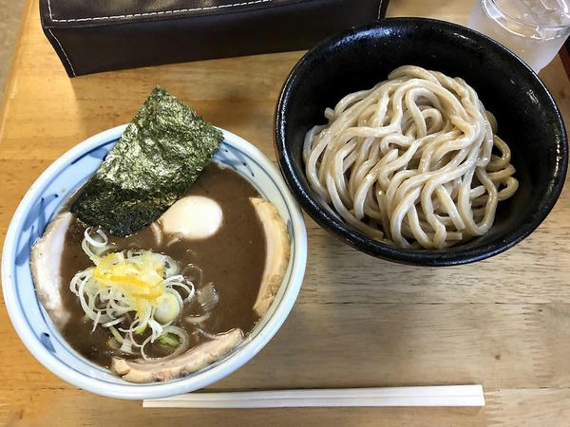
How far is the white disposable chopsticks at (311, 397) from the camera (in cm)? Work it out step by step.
Endpoints: (146, 399), (484, 397)
True size ≈ 22.1 cm
Size in pixels = √((484 - 146)² + (399 - 397)²) = 338 px
Focal length ≈ 510 px
Depth = focal length · true size / size in pixels = 510 · 22.1 / 338 = 33.3 cm
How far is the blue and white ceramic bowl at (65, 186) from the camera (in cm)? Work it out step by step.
Endpoints: (1, 262), (306, 262)
True size ≈ 18.6 cm
Size in pixels = 306 - 1 = 305 px
Depth = focal length · true size / size in pixels = 510 · 18.6 / 305 = 31.1 cm
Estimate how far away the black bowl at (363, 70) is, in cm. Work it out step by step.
Endpoints: (274, 142), (567, 142)
True size ≈ 20.2 cm
Size in pixels = 567 - 274 = 293 px
Depth = focal length · true size / size in pixels = 510 · 20.2 / 293 = 35.2 cm
